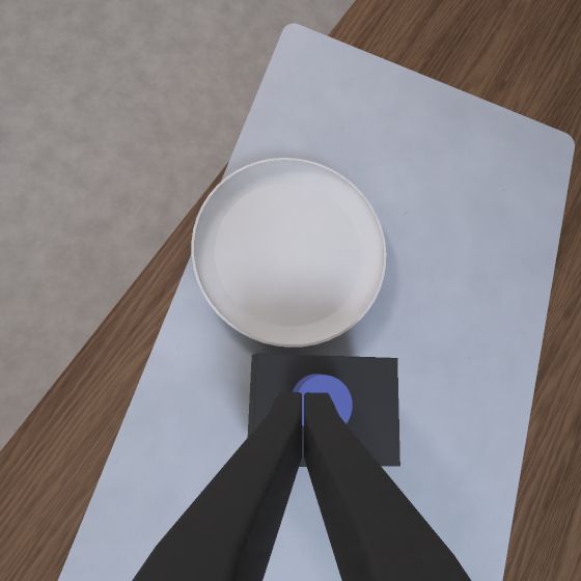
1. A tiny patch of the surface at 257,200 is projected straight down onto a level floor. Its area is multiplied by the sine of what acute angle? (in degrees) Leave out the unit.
90
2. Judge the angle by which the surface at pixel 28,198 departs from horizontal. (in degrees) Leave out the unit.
0
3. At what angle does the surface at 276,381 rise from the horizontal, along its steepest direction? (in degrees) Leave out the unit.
0
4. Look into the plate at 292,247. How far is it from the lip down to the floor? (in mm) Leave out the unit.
12
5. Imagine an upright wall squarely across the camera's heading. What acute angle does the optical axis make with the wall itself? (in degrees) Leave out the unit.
13
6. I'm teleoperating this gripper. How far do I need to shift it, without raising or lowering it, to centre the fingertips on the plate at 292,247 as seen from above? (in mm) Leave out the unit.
104
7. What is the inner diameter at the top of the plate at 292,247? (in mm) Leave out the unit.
147
